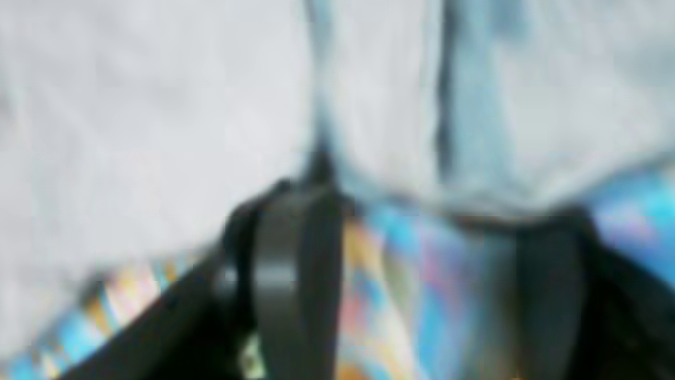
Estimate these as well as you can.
Prompt: Distance of pixel 292,171 from camera < 0.1 m?
Response: no

Prompt: How far away does pixel 459,50 sit from the point where this was shot? Use m.
Response: 0.106

Prompt: Measure pixel 549,119 to pixel 459,50, straight line. Use m.
Response: 0.022

Prompt: Is the separation between pixel 537,77 and the camera under 0.2 m?
Response: yes

Prompt: distance from pixel 660,11 to pixel 292,171? Use m.
Response: 0.079

